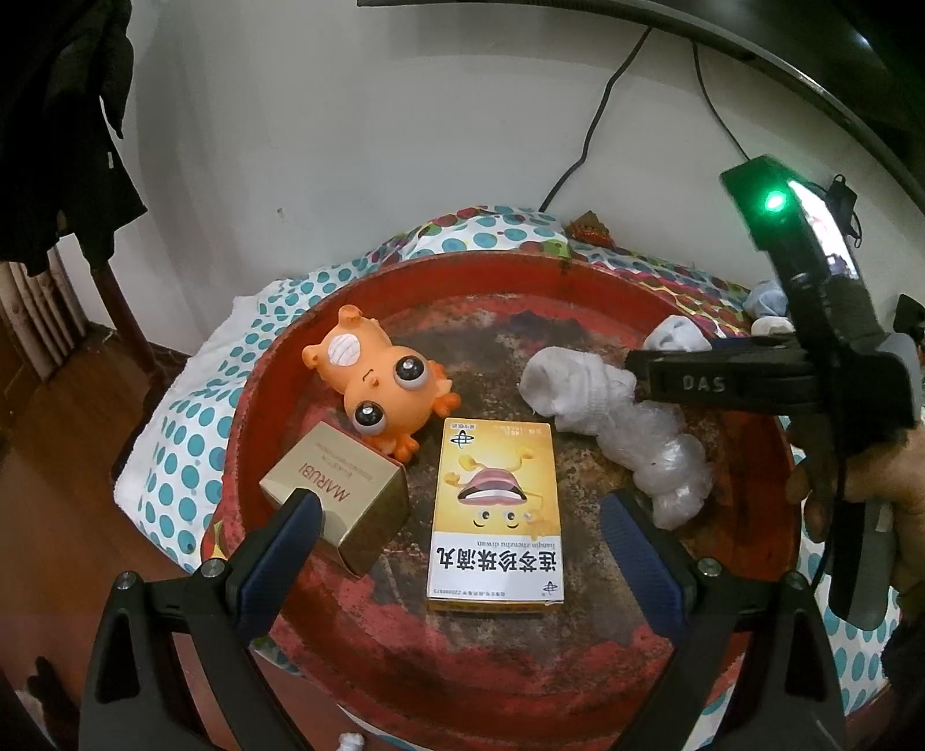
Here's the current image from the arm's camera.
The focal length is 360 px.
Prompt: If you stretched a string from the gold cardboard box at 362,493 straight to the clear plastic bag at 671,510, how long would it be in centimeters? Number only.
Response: 14.0

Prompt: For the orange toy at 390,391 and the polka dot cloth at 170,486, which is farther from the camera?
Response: polka dot cloth

